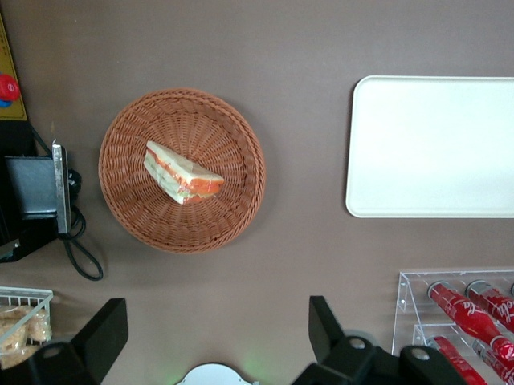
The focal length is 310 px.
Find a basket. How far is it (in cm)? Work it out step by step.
Location: (225, 136)
Edge pixels: (100, 184), (263, 157)
Span in the image = sqrt((263 - 100)^2 + (184 - 157)^2) = 165 px
Real span: about 29.0 cm
Distance from the camera = focal length * real span / span in the image = 310 * 29.0 / 165 = 54.5 cm
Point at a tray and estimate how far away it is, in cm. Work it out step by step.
Location: (434, 148)
Edge pixels: (429, 77), (429, 217)
Span in the image = 217 - 77 = 140 px
Real span: about 27.1 cm
Distance from the camera = focal length * real span / span in the image = 310 * 27.1 / 140 = 60.0 cm
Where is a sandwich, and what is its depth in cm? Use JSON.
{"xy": [181, 172], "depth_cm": 48.6}
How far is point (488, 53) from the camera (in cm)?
55.6
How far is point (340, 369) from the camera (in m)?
0.089
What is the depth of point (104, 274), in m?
0.655
